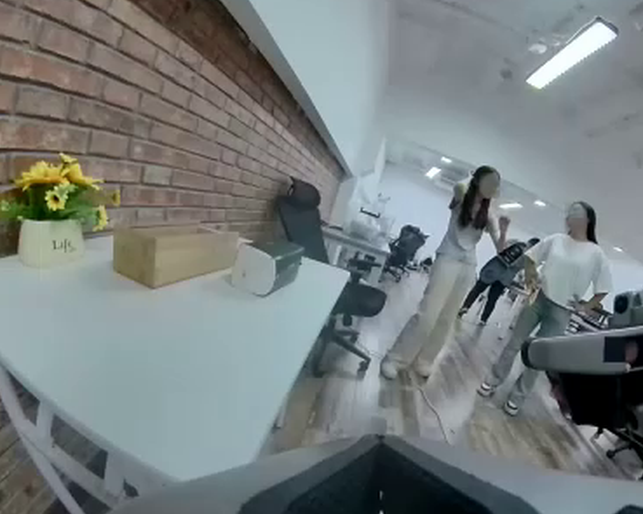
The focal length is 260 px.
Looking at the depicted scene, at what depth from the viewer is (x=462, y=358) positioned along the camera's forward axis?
2.155 meters

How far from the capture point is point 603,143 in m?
2.489

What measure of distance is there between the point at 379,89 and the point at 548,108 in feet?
7.782

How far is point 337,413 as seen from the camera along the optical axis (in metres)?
1.190

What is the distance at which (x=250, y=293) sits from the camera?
495mm

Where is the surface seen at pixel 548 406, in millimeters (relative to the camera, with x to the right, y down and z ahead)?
(1935, 1253, 1486)

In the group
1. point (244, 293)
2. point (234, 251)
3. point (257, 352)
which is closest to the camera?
point (257, 352)

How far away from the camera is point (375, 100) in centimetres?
297.2

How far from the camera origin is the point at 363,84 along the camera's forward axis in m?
2.169

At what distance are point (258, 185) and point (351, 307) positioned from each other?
2.741 feet

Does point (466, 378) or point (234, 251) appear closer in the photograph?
point (234, 251)

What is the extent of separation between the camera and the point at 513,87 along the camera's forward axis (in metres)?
2.756

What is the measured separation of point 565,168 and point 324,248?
3.774 m

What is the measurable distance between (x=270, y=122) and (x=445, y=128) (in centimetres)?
283.3

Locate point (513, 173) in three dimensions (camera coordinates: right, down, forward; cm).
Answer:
(259.0, -130.7, 308.2)

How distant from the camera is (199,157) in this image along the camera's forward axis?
90.3cm

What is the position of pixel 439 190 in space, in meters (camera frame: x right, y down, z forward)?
(2.093, -1.279, 4.496)

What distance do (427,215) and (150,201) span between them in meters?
4.634

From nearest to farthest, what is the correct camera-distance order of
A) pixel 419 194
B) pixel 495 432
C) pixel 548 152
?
pixel 495 432 → pixel 548 152 → pixel 419 194

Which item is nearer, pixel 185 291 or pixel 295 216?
pixel 185 291

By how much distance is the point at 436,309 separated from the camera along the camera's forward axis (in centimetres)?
153.1

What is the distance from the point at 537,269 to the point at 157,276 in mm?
2079

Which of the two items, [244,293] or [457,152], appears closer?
[244,293]
